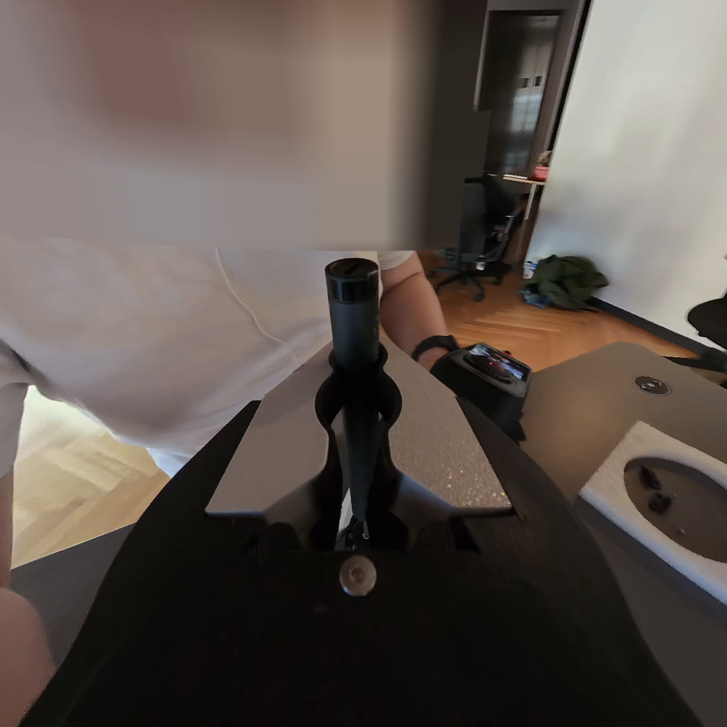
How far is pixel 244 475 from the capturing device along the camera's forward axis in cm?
7.1

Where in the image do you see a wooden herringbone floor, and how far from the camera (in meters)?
(531, 326), 2.313 meters

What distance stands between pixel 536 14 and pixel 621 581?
6.107m

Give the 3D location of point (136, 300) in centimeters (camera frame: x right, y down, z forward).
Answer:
(-16.9, -4.7, 22.7)

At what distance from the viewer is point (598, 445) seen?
308 mm

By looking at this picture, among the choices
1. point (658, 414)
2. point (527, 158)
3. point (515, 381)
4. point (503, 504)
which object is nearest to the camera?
point (503, 504)

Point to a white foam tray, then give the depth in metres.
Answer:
[645, 507], 0.259 metres

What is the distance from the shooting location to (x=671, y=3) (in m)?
1.605

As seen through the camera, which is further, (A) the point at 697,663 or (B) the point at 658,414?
(B) the point at 658,414

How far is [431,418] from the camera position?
0.285 ft

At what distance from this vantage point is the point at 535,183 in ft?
8.765

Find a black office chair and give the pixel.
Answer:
(472, 244)

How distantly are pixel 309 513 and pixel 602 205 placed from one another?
2961 millimetres

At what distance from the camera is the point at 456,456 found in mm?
76

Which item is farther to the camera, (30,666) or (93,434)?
(93,434)

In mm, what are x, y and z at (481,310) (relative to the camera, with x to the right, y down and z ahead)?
(982, -442, 2533)

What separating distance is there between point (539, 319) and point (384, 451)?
2719mm

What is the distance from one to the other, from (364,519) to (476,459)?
3.91 inches

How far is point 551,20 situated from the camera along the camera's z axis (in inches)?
153.25

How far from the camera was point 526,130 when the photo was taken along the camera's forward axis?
461.5 centimetres

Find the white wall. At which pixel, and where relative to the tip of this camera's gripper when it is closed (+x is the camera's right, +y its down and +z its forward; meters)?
(649,118), offset (1.702, -1.446, 1.662)
